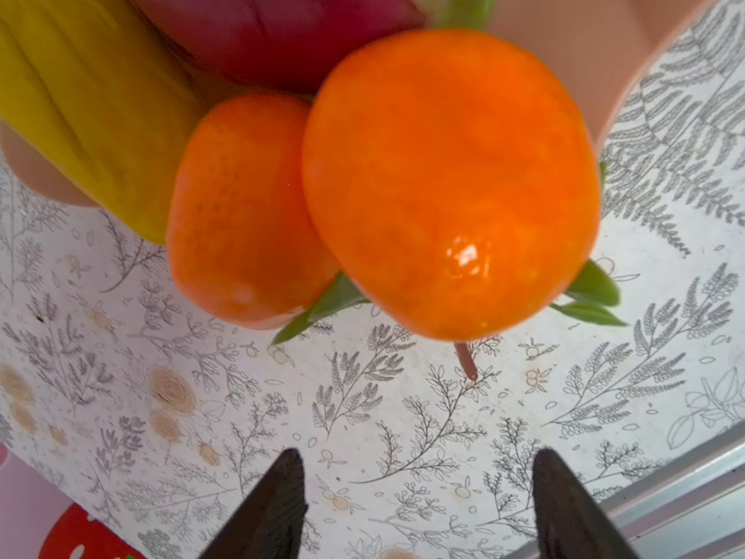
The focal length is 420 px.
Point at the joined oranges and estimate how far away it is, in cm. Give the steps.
Location: (423, 177)
Edge pixels: (395, 37), (511, 328)
Apparent size = √((511 − 395)² + (328 − 37)²) = 313 px
Actual size ≈ 5.9 cm
Distance = focal length × actual size / apparent size = 420 × 5.9 / 313 = 7.9 cm
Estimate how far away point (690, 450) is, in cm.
19.6
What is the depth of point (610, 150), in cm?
15.5
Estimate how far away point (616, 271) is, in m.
0.172
